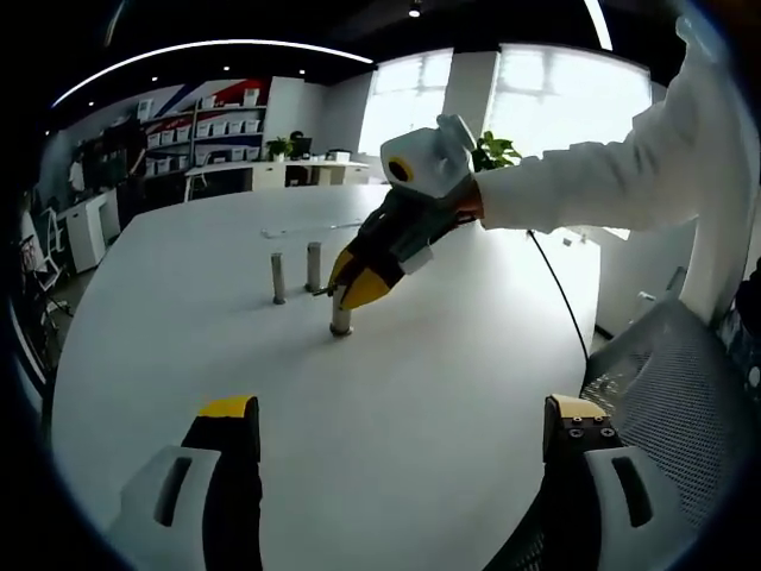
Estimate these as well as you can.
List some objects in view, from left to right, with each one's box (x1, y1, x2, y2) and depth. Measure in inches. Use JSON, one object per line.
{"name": "white desk", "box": [184, 161, 369, 202], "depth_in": 93.0}
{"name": "white storage bin", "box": [210, 120, 227, 137], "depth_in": 125.3}
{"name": "white storage bin", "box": [244, 119, 260, 133], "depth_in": 142.6}
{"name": "white cabinet", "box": [252, 163, 285, 190], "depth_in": 94.9}
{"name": "green potted plant", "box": [266, 137, 293, 162], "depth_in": 105.2}
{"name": "green potted plant", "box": [472, 131, 522, 172], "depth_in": 30.9}

